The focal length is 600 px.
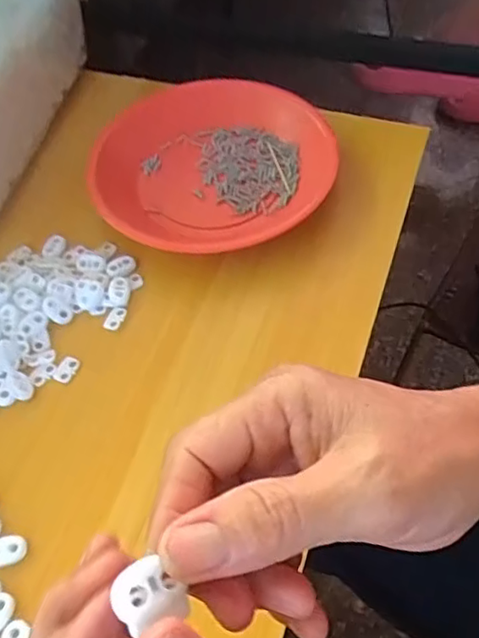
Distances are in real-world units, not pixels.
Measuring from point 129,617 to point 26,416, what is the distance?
0.816 feet

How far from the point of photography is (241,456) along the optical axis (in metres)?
0.194

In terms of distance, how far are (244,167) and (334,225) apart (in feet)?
0.296

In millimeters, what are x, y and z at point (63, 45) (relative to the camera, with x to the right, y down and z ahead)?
(-157, -243, 540)

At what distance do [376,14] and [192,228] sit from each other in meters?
1.601

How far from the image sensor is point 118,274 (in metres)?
0.443

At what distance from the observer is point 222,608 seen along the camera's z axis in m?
0.177

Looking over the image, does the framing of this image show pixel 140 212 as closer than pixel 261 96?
Yes

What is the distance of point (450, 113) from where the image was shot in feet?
4.249

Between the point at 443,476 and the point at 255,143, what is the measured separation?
0.392 m

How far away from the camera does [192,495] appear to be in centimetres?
18.5

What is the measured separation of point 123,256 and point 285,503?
311 mm

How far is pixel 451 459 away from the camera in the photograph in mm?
184

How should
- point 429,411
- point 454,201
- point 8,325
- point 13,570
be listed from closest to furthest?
1. point 429,411
2. point 13,570
3. point 8,325
4. point 454,201

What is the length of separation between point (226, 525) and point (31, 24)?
0.457 m

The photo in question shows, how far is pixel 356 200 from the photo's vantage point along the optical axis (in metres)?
0.487

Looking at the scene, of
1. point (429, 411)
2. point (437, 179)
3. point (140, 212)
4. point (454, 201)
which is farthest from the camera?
point (437, 179)

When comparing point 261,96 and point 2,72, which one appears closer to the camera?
point 2,72

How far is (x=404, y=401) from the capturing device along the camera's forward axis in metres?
0.198

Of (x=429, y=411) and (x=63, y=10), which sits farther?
(x=63, y=10)

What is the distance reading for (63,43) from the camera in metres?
0.539

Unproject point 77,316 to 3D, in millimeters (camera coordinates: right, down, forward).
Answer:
(-115, -2, 425)

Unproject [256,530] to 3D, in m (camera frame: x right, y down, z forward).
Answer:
(0.005, 0.061, 0.170)
